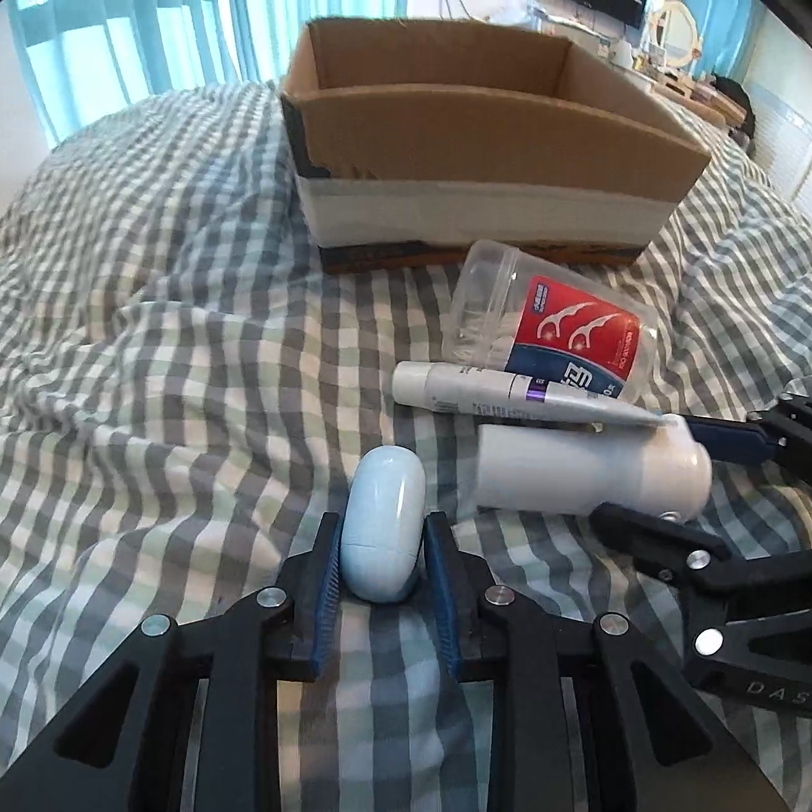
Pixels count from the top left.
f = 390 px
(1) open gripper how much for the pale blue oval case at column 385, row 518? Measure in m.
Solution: Around 0.022 metres
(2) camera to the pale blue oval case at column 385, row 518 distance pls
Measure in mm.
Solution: Around 102 millimetres
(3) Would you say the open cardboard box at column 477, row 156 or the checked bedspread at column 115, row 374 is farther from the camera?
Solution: The checked bedspread
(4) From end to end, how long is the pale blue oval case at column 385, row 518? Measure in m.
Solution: Around 0.048 metres
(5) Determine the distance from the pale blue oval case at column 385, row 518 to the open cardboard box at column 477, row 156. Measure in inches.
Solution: Around 5.6 inches
